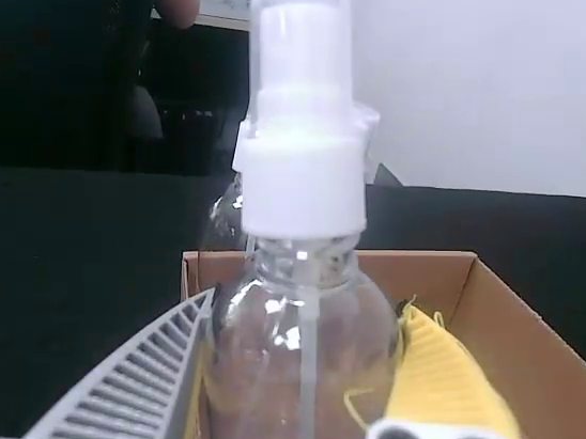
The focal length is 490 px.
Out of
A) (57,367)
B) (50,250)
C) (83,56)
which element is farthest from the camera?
(83,56)

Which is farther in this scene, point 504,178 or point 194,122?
point 194,122

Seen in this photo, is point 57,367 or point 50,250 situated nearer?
point 57,367

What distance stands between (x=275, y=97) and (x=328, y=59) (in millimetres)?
12

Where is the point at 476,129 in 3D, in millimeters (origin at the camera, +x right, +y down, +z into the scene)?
(366, -180, 981)

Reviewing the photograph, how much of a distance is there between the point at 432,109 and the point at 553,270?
76.4cm

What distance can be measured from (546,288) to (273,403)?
339 millimetres

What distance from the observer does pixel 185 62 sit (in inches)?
57.35

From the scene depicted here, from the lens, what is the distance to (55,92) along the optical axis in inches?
21.62

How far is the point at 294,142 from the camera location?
0.092 metres

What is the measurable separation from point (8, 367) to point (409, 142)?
3.545ft

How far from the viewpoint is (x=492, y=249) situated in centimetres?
42.0

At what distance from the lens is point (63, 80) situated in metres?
0.547

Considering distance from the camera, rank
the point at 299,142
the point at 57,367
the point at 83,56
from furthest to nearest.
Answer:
the point at 83,56 → the point at 57,367 → the point at 299,142

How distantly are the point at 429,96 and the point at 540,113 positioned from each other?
0.310m

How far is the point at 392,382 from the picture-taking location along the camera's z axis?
10.6 centimetres

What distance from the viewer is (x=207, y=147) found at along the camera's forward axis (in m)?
1.316

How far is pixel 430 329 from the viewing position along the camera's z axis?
0.111 m

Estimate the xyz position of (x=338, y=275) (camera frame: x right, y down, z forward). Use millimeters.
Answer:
(9, 11, 98)

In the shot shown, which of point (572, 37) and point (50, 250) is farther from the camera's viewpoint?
point (572, 37)

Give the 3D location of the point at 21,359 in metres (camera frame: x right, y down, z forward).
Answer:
(-0.130, 0.067, 0.232)

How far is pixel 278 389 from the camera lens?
0.102 meters

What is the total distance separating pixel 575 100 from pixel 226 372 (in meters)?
0.852
